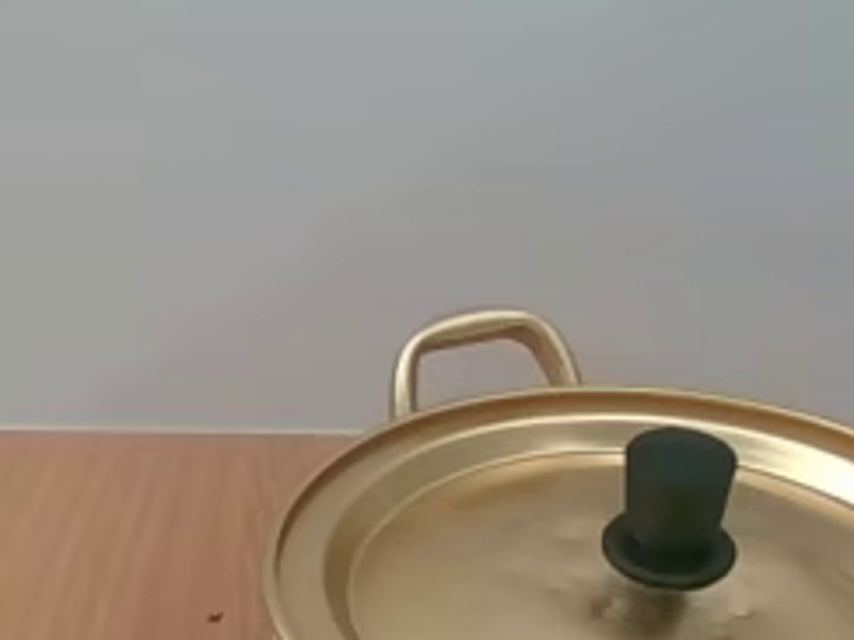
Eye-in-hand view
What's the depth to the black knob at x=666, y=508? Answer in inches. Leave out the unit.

10.6

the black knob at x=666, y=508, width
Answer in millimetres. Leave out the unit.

20

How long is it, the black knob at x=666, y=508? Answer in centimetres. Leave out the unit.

3.3

